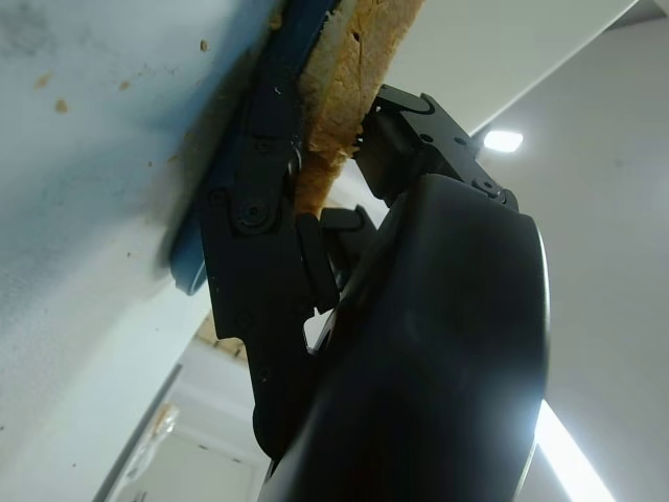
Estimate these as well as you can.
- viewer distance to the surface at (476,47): 0.248 m
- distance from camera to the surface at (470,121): 0.310 m
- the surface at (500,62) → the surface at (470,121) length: 0.064 m
